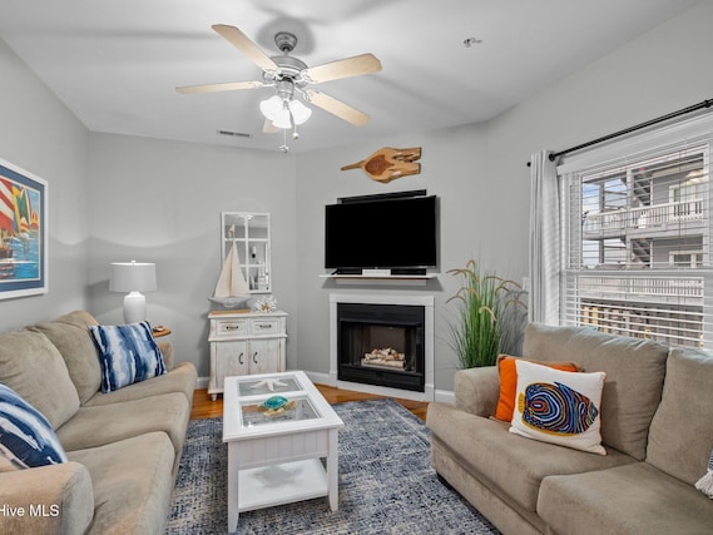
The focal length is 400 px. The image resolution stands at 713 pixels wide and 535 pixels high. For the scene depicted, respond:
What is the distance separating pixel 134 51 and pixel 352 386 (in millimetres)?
3413

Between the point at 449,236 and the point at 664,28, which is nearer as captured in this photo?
the point at 664,28

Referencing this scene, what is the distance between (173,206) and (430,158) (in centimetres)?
266

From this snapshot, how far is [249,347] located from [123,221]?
1.79 metres

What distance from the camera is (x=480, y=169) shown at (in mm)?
3703

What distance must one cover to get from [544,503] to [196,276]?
3.65 meters

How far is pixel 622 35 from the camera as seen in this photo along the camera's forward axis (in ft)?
7.62

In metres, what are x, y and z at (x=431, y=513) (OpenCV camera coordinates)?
(0.38, 1.26, 2.05)

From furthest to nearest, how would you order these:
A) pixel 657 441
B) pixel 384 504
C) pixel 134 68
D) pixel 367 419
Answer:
pixel 367 419
pixel 134 68
pixel 384 504
pixel 657 441

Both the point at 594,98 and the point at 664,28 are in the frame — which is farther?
the point at 594,98

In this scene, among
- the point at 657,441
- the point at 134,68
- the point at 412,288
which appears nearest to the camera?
the point at 657,441

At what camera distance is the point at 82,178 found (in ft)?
11.9

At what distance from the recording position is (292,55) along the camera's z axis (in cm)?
248

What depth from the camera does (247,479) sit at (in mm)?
2195

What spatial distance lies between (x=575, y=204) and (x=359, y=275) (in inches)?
81.6

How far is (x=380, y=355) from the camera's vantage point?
4.24 meters

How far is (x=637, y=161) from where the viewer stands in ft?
7.86

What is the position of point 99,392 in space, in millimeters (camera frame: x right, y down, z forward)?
(-1646, 802, 2496)

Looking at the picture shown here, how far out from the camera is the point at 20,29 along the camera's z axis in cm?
218

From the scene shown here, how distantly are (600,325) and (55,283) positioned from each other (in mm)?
3990

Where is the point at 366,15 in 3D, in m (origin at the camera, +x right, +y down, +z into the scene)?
(0.05, -1.32, 2.09)

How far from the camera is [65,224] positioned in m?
3.23

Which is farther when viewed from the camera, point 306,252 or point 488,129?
point 306,252
